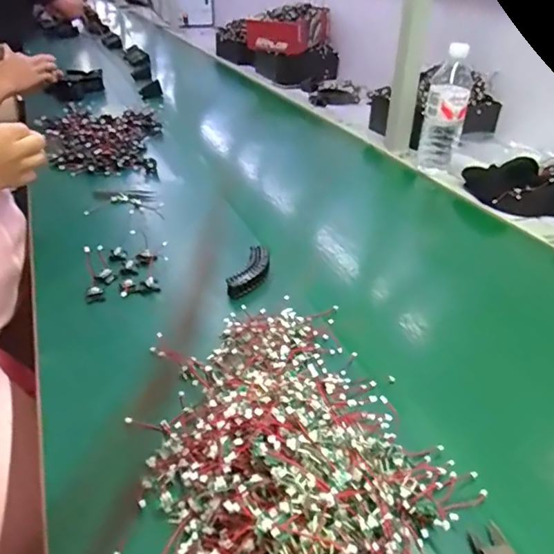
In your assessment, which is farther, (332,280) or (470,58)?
(332,280)

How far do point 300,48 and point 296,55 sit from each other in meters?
0.027

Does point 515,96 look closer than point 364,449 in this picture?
No

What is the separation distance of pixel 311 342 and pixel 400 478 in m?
0.178

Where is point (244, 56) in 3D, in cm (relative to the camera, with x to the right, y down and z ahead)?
(-12.2, -83.5, 187.2)

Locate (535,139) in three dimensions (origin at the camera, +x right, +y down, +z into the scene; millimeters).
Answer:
(597, -316, 1141)

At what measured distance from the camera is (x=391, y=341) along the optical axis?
125.1 cm

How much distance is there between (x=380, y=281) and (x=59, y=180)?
78.0 centimetres

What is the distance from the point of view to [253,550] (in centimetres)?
32.5

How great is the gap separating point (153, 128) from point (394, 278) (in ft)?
2.186

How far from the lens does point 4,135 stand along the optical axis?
60.4cm

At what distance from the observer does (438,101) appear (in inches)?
35.09

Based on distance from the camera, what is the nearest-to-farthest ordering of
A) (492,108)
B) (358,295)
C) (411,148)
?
(411,148) < (492,108) < (358,295)

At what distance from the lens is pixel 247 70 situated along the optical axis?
1.840 m

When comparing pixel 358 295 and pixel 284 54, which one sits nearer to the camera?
pixel 358 295

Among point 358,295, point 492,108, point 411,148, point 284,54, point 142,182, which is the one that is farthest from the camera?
point 284,54

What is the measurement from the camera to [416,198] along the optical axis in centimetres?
109.0

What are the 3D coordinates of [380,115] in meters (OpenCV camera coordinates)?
(0.235, -0.364, 1.116)

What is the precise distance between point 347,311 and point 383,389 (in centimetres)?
22.5

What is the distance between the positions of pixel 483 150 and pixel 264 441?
36.55 inches

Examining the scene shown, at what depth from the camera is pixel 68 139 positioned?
103.8 centimetres

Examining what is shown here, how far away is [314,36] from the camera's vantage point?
1.647 meters

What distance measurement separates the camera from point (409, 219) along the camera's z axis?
3.722 feet
